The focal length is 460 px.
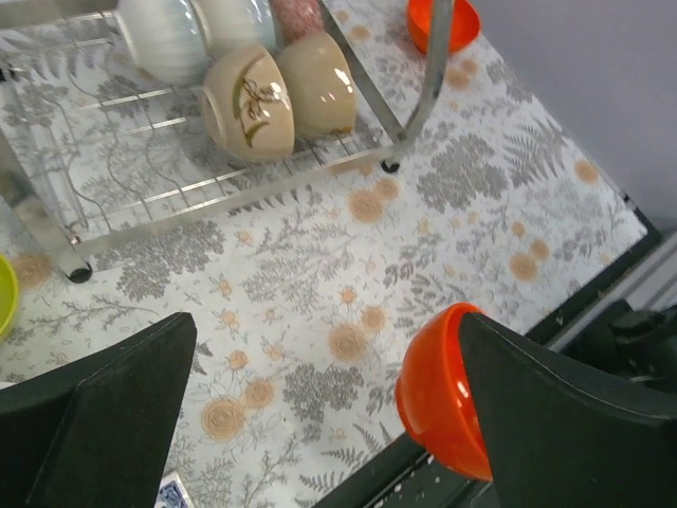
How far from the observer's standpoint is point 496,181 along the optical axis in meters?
0.630

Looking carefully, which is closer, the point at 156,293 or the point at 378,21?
the point at 156,293

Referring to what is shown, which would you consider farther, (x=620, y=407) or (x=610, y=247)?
(x=610, y=247)

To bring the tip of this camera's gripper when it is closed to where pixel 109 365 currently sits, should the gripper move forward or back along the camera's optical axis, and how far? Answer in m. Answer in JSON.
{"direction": "back", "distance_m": 0.055}

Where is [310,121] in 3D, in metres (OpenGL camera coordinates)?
(-0.029, 0.135, -0.465)

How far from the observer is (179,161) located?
523 millimetres

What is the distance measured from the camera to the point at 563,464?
84 millimetres

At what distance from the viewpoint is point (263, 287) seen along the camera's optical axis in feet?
1.610

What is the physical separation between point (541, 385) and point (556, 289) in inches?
21.68

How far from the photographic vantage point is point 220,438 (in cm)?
42.4

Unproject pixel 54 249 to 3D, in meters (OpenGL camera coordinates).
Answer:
(-0.241, 0.004, -0.381)

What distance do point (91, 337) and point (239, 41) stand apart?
0.328 metres

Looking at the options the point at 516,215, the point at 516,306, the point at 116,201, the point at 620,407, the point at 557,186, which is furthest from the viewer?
the point at 557,186

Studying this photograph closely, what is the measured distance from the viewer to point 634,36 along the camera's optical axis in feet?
2.083

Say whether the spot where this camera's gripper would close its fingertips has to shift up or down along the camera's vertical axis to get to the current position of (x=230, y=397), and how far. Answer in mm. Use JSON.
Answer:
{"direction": "down", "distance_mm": 119}

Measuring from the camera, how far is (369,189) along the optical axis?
0.573 m

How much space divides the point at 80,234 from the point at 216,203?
143 mm

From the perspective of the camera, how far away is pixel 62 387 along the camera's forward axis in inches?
3.23

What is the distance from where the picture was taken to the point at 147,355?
0.109 metres

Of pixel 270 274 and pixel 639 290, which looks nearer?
pixel 270 274

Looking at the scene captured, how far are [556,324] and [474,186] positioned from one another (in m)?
0.207

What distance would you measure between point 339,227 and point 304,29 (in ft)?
0.725

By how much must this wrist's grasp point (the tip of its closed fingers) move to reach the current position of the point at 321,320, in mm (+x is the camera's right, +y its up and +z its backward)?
(-16, -51, -344)

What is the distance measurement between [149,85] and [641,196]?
29.48 inches

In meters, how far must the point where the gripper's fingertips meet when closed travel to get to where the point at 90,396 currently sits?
0.079

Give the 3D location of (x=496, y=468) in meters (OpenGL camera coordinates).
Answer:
(0.041, -0.056, -0.117)

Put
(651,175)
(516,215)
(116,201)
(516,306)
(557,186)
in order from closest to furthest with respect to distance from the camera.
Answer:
(116,201)
(516,306)
(516,215)
(557,186)
(651,175)
